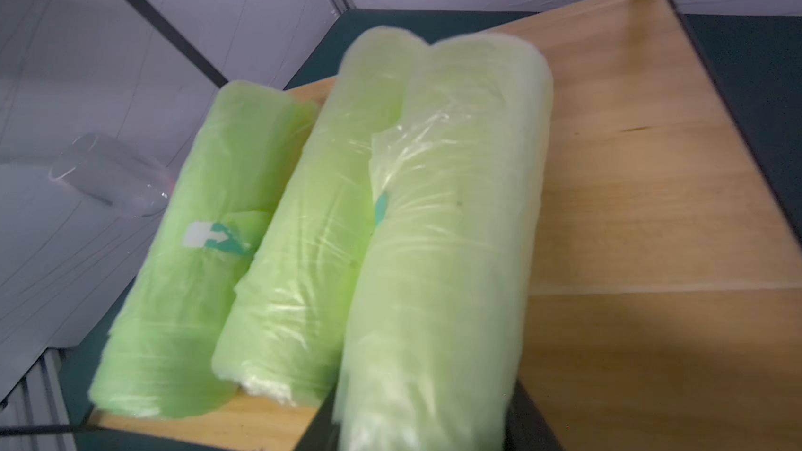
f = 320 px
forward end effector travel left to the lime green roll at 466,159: 2 cm
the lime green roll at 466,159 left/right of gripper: right
